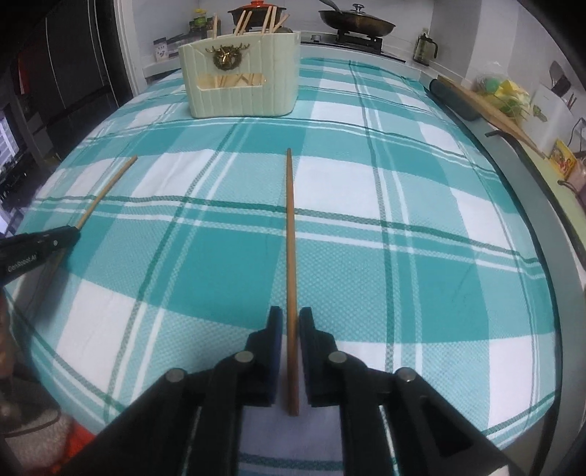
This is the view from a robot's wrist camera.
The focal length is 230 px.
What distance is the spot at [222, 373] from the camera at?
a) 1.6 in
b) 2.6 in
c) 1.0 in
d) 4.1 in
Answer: b
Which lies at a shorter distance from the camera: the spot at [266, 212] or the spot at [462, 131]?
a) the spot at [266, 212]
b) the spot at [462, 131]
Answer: a
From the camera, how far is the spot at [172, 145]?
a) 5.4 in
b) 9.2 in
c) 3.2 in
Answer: b
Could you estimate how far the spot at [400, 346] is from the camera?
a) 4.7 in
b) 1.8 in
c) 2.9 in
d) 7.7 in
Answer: a
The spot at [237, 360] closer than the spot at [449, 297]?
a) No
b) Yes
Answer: b
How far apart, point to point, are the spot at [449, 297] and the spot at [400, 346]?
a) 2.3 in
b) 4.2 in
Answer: a
